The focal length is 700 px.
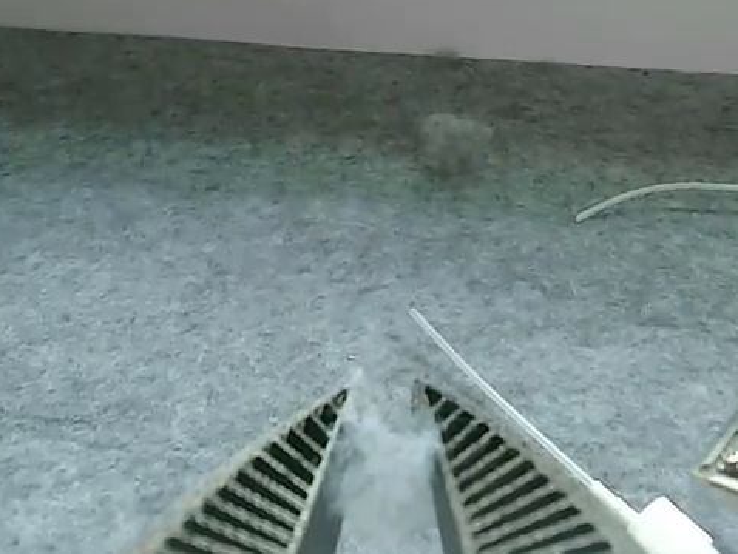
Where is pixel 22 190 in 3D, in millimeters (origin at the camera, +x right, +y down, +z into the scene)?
(-166, -41, 346)

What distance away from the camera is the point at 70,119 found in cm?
39.2

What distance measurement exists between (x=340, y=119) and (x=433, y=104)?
5.5 cm

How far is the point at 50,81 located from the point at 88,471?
280 millimetres

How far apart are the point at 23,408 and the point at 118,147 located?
0.166 m

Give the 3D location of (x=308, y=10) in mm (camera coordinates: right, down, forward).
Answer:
(-38, -166, 440)

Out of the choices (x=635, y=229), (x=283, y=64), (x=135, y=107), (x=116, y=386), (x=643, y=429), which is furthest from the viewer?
(x=283, y=64)

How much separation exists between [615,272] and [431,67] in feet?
0.655

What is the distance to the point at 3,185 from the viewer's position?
13.75 inches

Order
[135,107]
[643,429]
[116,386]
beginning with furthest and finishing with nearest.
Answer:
[135,107], [116,386], [643,429]

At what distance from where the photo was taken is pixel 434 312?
27.9 cm

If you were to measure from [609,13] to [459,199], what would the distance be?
17.3cm

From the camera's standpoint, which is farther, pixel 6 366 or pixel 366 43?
pixel 366 43

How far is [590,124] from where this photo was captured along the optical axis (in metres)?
0.380

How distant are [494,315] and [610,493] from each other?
0.091 meters

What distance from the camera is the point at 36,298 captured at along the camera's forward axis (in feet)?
0.956

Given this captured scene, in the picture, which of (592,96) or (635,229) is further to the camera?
(592,96)

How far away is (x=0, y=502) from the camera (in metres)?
0.225

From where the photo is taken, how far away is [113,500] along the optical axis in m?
0.224

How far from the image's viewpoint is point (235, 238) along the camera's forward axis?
0.316 meters

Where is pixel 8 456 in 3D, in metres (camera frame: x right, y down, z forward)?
(-0.120, 0.060, 0.238)

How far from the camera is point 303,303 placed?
28.5 centimetres

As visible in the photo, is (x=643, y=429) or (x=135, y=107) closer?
(x=643, y=429)
